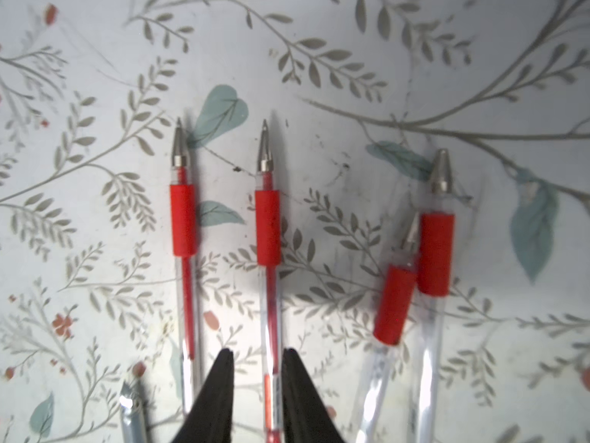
What's nearer the camera in this picture, pixel [92, 100] or pixel [23, 409]?
Answer:
pixel [92, 100]
Find the depth of pixel [164, 236]. Measure in centimeters. Leave out the unit.
Answer:
11.5
How distant is pixel [23, 409] from pixel [92, 100], in centimeters? Leave out the unit.
Answer:
17.2
What's the distance to pixel [83, 343] from the camera position, in centimeters? Leave out the unit.
Answer:
12.5
How far is pixel [523, 340] from me, looking through this camera, in centimeters? Leave out the unit.
Answer:
11.6
